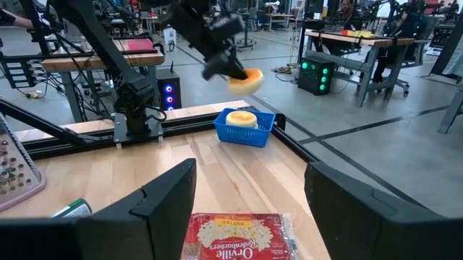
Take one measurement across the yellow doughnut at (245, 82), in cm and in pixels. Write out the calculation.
True size ≈ 8.0 cm
Edges: (230, 91), (262, 73)
Apparent size = sqrt((262 - 230)^2 + (91 - 73)^2) = 37 px
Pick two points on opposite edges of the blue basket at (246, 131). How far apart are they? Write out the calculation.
True size ≈ 15.2 cm
Edges: (213, 123), (270, 131)
Apparent size = sqrt((270 - 213)^2 + (131 - 123)^2) = 58 px
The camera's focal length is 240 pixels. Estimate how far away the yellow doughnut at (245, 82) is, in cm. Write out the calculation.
Depth = focal length * true size / apparent size = 240 * 8.0 / 37 = 51.9 cm
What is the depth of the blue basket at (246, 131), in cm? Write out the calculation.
Depth = focal length * true size / apparent size = 240 * 15.2 / 58 = 62.9 cm
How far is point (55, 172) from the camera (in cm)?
52.5
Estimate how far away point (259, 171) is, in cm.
53.5
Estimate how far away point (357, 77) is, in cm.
368.7
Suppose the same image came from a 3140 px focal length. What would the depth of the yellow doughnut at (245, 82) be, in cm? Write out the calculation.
Depth = focal length * true size / apparent size = 3140 * 8.0 / 37 = 678.9 cm
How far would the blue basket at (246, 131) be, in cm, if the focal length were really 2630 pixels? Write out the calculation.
Depth = focal length * true size / apparent size = 2630 * 15.2 / 58 = 689.2 cm
